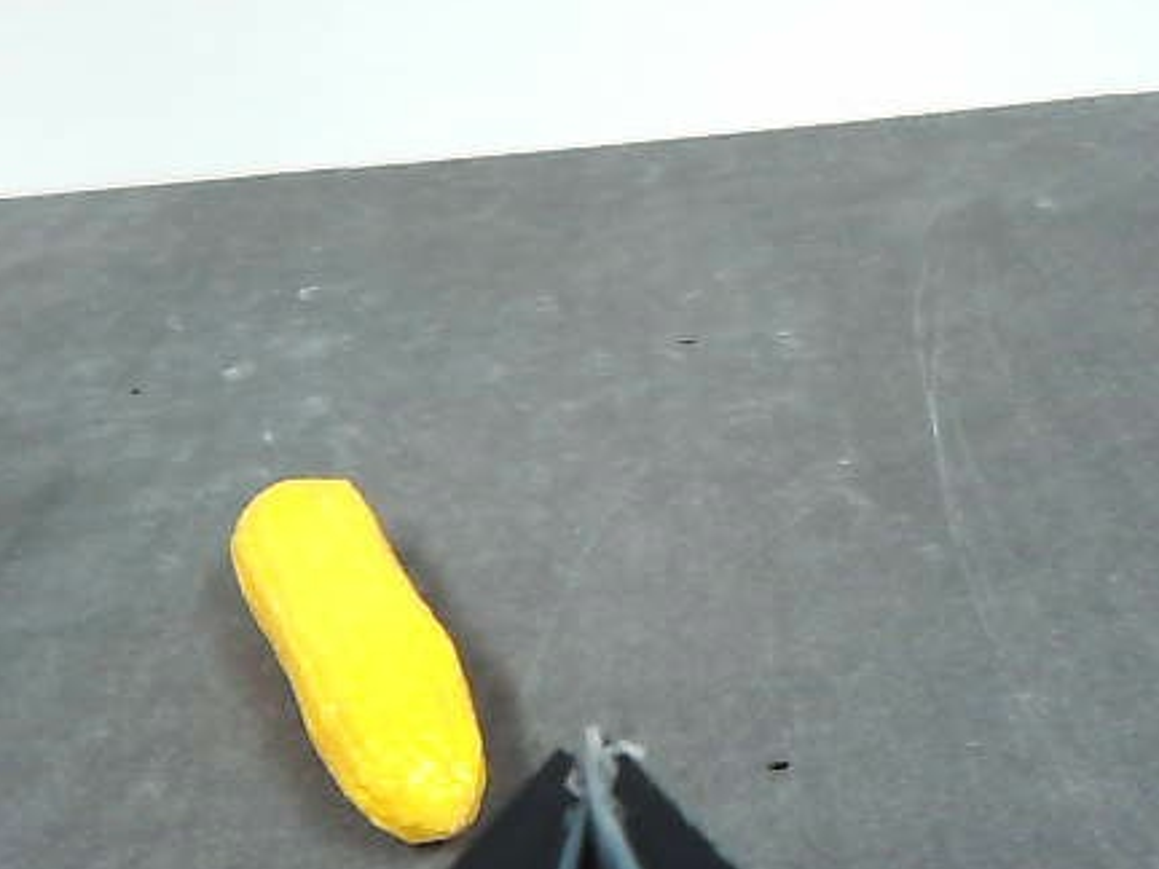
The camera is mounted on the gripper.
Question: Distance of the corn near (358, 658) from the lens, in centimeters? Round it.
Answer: Estimated at 28 centimeters.

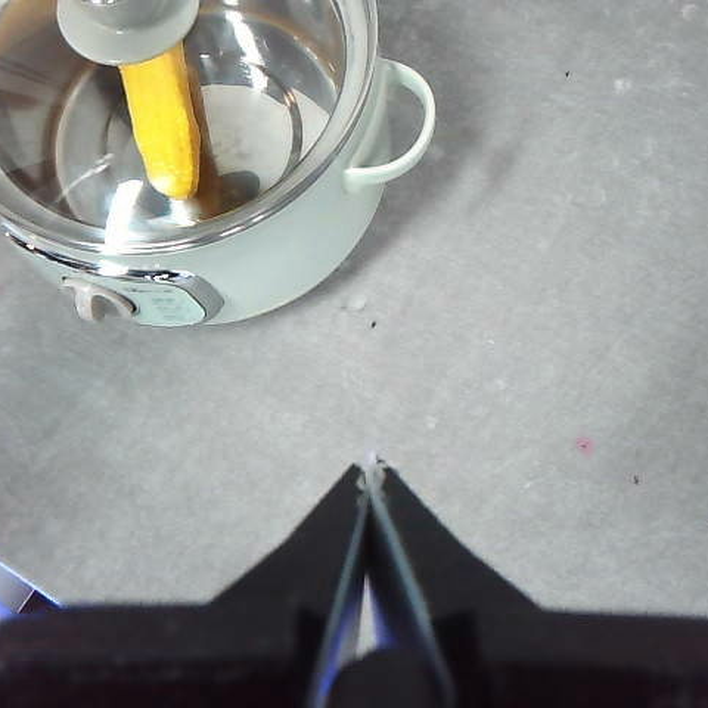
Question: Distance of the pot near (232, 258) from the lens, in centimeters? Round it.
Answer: Estimated at 35 centimeters.

